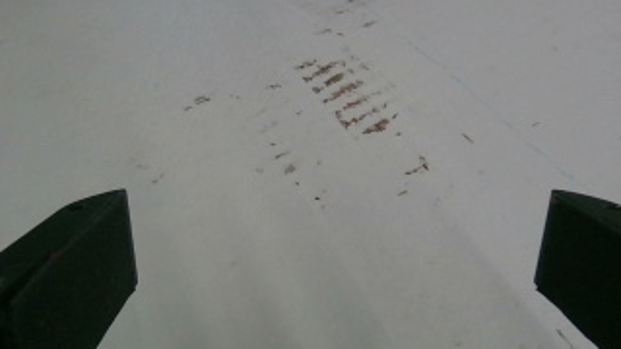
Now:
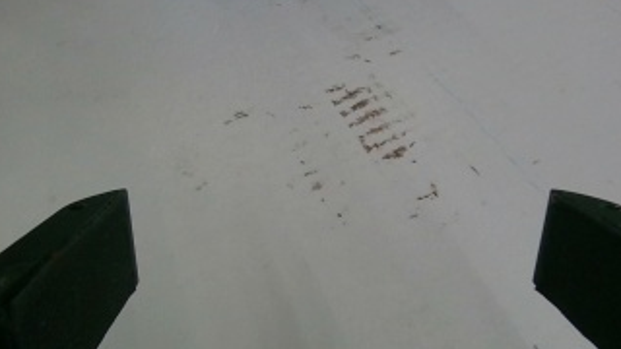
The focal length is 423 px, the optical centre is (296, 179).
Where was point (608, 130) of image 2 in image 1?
[610, 86]
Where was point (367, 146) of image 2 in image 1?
[345, 121]
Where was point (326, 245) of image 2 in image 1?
[304, 232]
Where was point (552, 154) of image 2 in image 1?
[551, 115]
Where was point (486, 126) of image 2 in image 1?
[475, 92]
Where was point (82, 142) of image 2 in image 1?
[23, 141]
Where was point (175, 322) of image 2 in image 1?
[127, 336]
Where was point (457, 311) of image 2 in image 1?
[461, 296]
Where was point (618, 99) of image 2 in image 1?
[616, 54]
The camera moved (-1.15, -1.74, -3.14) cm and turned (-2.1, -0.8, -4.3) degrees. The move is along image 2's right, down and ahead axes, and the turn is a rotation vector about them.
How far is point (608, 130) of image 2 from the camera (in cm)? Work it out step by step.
Same point in image 1: (610, 86)
Lens distortion: small
With the camera's turn undone = (610, 86) rotated by (2.1, 0.8, 4.3) degrees = (629, 93)
Shift in y = 93 - 130 = -37 px
Pixels from centre = 93 - 179 = -86 px
Depth = (focal length × move down - pixels from centre × move ahead) / shift = (423 × (-1.74) - (-86) × (-3.14)) / (-37) = (-736.02 - 270.04) / (-37) = -1006.06 / (-37) = 27.2 cm
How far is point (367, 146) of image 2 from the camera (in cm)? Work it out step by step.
Same point in image 1: (345, 121)
Lens distortion: small
With the camera's turn undone = (345, 121) rotated by (2.1, 0.8, 4.3) degrees = (356, 109)
Shift in y = 109 - 146 = -37 px
Pixels from centre = 109 - 179 = -70 px
Depth = (focal length × move down - pixels from centre × move ahead) / shift = (423 × (-1.74) - (-70) × (-3.14)) / (-37) = (-736.02 - 219.8) / (-37) = -955.82 / (-37) = 25.8 cm
